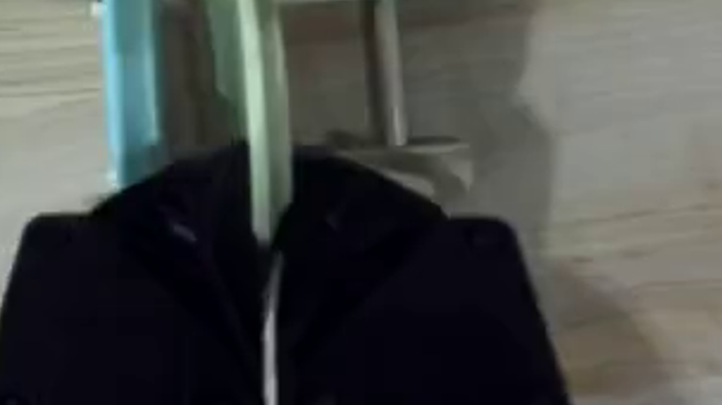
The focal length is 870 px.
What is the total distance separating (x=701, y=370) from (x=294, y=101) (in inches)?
6.59

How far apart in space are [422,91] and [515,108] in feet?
0.106

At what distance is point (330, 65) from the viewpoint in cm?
30.7

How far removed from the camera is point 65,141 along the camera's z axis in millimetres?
313

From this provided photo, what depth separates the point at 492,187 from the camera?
12.37 inches

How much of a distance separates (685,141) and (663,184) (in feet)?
0.053

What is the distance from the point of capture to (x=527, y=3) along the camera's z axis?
30.6cm

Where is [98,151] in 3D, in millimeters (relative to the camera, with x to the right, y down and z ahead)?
(-96, -19, 313)

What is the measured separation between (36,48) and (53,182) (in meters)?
0.050

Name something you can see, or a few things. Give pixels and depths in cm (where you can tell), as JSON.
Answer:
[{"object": "dish rack", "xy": [375, 46], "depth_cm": 30.5}, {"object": "pale blue plate", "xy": [125, 46]}, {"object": "cream plate", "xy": [249, 46]}]

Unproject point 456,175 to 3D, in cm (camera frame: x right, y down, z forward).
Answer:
(3.1, -1.0, 29.6)

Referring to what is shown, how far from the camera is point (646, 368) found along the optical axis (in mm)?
322

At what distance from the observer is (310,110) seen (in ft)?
1.017

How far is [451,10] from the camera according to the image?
0.306 metres

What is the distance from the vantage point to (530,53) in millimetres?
308
